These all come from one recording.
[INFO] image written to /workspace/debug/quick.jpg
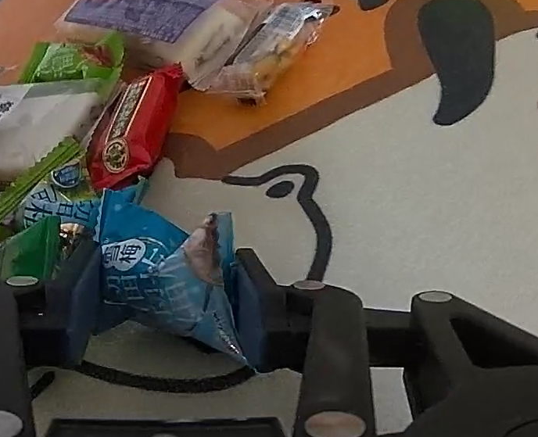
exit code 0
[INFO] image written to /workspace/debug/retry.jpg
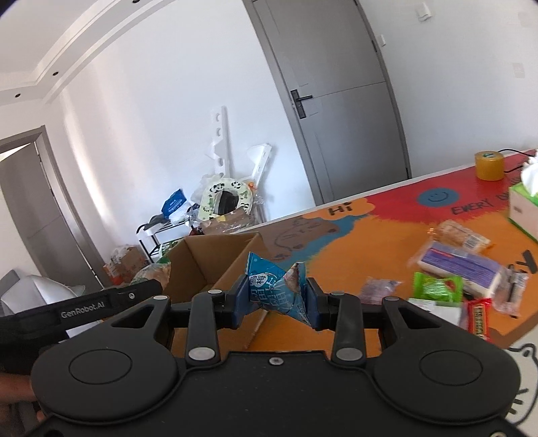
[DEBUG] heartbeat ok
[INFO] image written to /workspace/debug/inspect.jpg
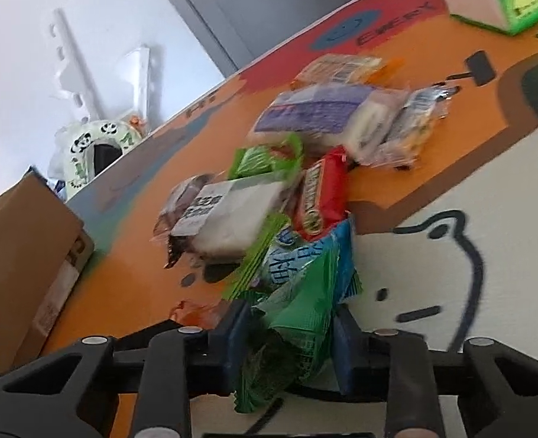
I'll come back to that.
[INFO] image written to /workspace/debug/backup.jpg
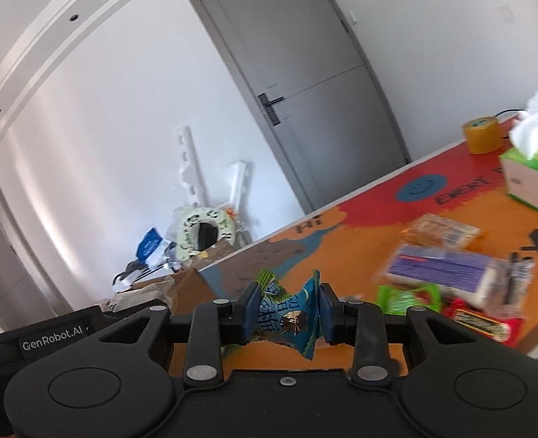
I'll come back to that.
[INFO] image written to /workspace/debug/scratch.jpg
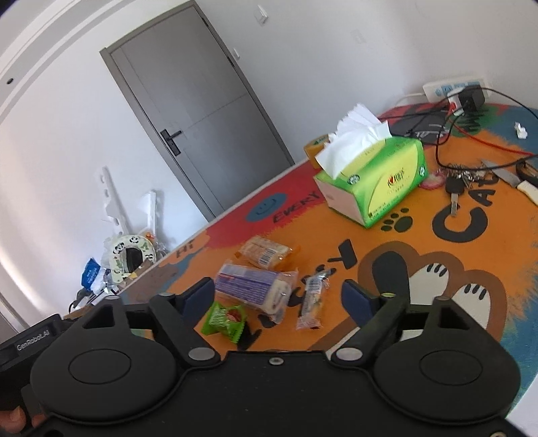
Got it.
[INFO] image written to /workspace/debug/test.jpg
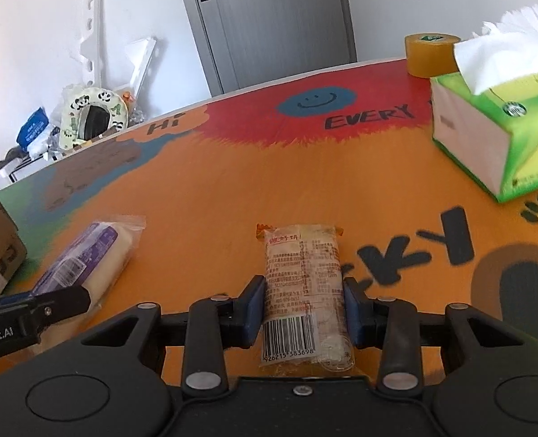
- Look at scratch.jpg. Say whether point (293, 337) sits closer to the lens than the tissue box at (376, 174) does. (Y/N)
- Y
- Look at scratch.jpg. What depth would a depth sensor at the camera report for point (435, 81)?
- 50.2cm
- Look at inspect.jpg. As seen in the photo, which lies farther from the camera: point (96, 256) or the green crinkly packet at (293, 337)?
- Point (96, 256)
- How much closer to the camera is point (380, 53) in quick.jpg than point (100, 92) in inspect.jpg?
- 164.1cm
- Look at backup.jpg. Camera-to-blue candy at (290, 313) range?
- 12.2cm
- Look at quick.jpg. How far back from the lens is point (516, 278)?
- 15.8cm
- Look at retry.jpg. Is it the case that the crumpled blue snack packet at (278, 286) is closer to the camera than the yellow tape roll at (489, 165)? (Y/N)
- Y
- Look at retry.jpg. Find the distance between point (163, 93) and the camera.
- 172.9cm
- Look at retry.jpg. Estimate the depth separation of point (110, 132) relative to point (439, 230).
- 156.8cm
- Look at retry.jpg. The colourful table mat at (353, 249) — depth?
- 39.8cm
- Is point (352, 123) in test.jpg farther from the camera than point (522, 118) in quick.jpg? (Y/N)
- Y
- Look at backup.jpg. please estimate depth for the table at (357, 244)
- 39.9cm
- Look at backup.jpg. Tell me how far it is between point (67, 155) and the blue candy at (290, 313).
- 251.3cm
